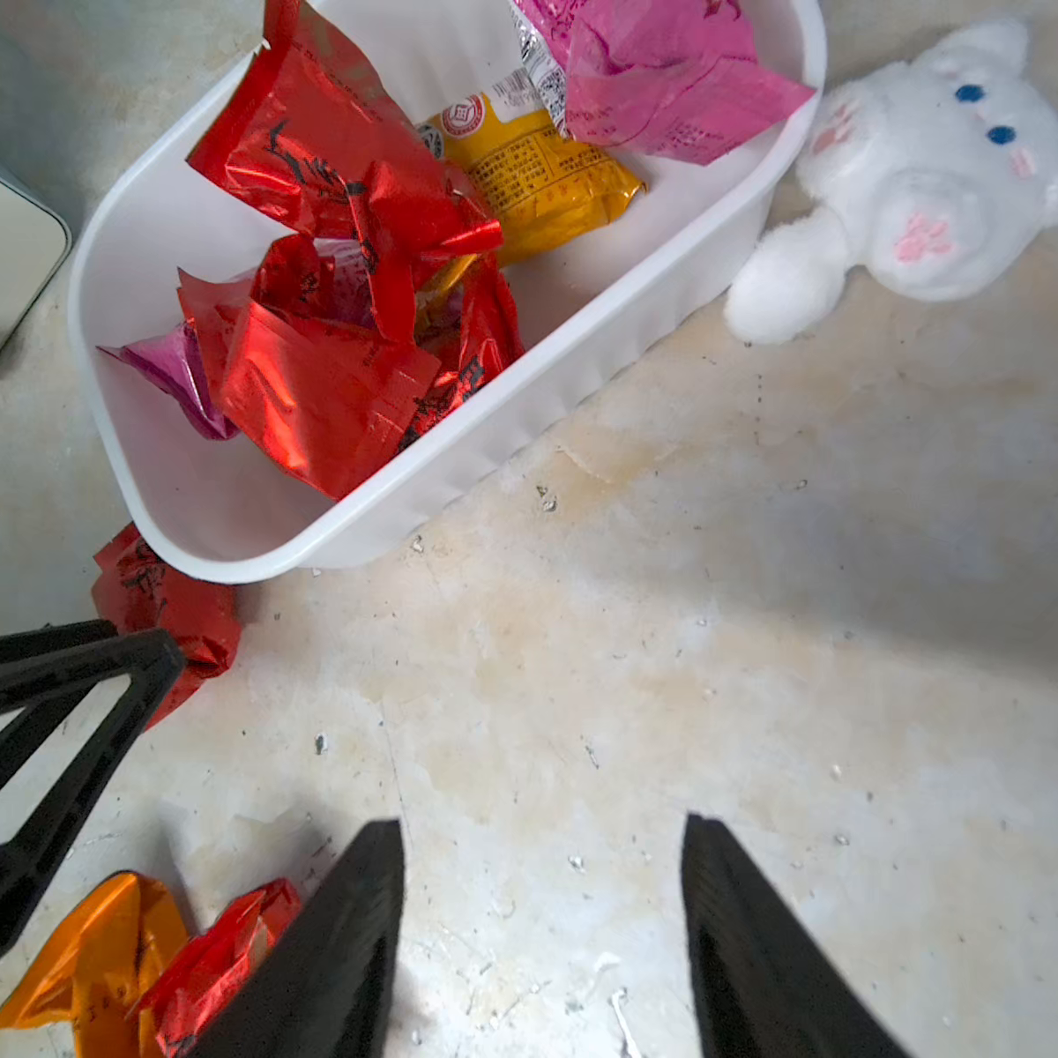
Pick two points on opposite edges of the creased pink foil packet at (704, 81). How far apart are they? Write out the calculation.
True size ≈ 5.4 cm
Opposite edges: (568, 81), (792, 81)
Size in the image = 792 - 568 = 224 px
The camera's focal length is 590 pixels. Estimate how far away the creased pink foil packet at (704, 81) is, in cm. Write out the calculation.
Distance from the camera = focal length · true size / size in the image = 590 · 5.4 / 224 = 14.2 cm
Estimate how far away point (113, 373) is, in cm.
21.0
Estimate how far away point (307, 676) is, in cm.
23.5
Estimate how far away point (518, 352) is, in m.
0.18
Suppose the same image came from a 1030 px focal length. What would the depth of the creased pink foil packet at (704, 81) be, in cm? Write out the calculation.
Distance from the camera = focal length · true size / size in the image = 1030 · 5.4 / 224 = 24.8 cm
